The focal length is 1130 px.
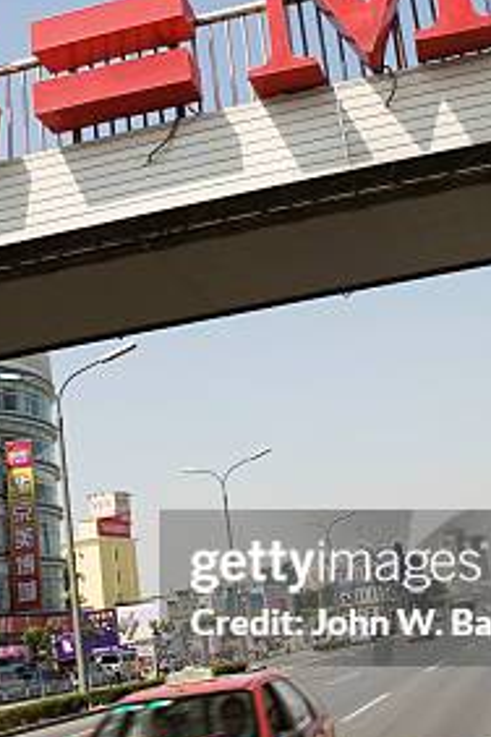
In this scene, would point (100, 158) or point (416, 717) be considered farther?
point (416, 717)

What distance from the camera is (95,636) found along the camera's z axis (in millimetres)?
72494

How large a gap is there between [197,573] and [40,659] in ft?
185

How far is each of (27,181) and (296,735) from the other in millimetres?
6347

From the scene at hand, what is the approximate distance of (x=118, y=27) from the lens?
12.0 meters

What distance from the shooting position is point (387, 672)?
119 ft

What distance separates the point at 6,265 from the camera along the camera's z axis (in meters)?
12.5

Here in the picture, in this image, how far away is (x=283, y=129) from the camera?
11.4 m

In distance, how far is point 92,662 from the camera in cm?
6723

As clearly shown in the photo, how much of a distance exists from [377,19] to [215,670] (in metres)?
31.2

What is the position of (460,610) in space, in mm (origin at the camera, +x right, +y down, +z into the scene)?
(7620, 8501, 40137)

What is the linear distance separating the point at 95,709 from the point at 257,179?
2836 centimetres

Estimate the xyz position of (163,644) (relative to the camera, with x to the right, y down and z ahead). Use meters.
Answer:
(-4.88, 16.38, 68.51)

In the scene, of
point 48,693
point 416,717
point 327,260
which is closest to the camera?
point 327,260

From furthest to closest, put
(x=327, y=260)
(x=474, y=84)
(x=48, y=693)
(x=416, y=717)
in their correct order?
(x=48, y=693) → (x=416, y=717) → (x=327, y=260) → (x=474, y=84)

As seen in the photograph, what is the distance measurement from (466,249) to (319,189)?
131 inches

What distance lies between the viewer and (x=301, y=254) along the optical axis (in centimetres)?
1349

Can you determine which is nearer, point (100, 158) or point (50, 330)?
point (100, 158)

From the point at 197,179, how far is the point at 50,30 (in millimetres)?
2510

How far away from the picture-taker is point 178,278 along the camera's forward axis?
13.8 meters

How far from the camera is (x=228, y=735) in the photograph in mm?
8688

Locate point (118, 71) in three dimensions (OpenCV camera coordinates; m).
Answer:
(-1.34, -3.13, 11.87)
